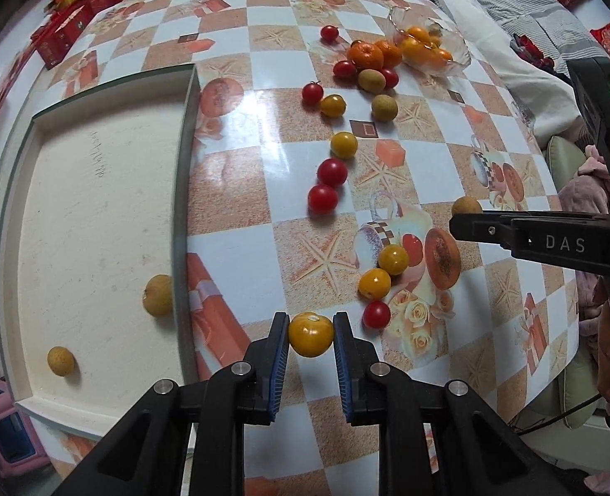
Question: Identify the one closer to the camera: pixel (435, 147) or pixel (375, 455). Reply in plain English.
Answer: Pretty sure it's pixel (375, 455).

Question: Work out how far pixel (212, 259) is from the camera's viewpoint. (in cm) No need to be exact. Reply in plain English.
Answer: Estimated at 17cm.

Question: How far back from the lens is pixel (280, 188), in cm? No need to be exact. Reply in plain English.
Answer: Roughly 18cm from the viewpoint.

